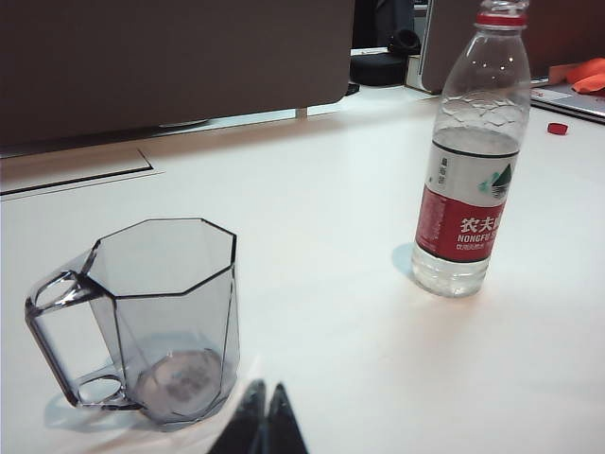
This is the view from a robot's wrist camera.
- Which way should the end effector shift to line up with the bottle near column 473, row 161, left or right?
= right
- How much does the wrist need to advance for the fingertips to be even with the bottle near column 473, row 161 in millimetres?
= 231
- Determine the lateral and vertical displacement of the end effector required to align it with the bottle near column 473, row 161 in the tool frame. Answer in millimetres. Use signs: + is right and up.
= 124, -29
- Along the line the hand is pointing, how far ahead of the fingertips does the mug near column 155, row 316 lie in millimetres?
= 98
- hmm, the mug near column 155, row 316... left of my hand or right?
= left
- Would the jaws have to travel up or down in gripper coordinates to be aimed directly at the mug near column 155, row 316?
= down
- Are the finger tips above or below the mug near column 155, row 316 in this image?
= below
